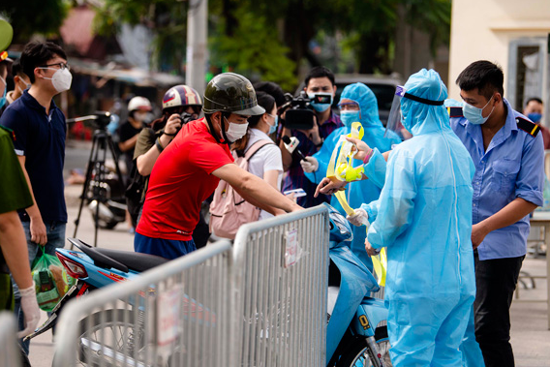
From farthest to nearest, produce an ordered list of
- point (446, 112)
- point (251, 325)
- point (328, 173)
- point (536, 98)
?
point (536, 98), point (328, 173), point (446, 112), point (251, 325)

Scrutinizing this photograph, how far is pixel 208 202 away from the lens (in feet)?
43.5

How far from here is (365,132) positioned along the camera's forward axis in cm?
1134

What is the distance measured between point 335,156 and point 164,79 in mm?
62340

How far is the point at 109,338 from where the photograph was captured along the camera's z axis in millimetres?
5822

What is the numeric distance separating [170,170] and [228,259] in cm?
280

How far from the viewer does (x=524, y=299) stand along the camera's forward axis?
15.5 meters

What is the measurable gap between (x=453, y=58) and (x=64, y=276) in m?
15.8

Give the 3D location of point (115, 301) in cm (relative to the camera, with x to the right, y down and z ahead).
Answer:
(-53, 39, 513)

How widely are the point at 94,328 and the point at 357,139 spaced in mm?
2570

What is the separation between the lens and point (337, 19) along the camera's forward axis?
138 ft

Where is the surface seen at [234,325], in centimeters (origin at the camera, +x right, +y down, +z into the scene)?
(-15, 54, 587)

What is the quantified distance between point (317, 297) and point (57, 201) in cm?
252

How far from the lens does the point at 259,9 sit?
3656 cm

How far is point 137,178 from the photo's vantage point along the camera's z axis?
471 inches

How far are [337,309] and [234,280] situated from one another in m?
2.59

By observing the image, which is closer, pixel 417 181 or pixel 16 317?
pixel 417 181

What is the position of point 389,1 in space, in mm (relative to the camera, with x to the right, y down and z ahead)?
(2635, -4181, 35506)

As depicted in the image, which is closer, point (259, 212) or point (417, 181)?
point (417, 181)

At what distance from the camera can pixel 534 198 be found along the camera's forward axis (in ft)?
28.0

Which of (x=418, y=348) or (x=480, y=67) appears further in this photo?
(x=480, y=67)

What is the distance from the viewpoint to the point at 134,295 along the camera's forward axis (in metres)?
4.78

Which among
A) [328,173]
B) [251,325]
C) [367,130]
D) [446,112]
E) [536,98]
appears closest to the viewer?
[251,325]
